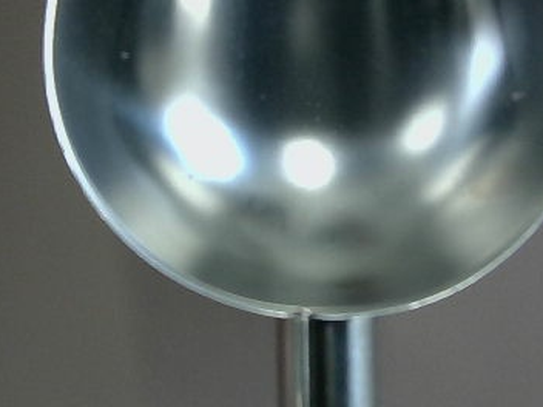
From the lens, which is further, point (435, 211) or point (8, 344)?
point (8, 344)

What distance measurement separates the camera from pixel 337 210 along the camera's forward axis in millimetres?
125

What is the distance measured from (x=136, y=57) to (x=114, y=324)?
0.601ft

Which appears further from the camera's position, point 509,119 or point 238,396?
point 238,396

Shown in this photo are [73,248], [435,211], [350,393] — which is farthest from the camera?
[73,248]

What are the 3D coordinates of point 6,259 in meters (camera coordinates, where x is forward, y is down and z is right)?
(0.284, 0.022, -0.105)

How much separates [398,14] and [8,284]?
0.212 m

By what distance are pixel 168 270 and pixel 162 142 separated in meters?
0.024

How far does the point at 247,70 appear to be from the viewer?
13.1cm

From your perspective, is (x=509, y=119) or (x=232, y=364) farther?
(x=232, y=364)

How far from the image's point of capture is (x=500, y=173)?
0.124 metres

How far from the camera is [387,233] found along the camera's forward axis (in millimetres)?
124

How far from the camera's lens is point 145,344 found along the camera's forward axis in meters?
0.294

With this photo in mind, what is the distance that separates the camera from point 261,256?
120mm

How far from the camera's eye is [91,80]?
0.410ft

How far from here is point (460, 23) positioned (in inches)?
5.14

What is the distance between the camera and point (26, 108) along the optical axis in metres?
0.269

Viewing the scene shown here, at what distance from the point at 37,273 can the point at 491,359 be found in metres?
0.188

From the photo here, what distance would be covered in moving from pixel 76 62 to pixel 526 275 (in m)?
0.224

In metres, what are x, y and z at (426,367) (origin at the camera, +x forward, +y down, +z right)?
(0.301, 0.068, 0.064)

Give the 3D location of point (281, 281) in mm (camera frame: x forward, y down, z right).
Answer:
(117, 13, 2)

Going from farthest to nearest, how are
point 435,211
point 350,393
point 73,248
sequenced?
point 73,248, point 435,211, point 350,393

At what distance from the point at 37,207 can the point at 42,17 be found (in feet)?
0.240
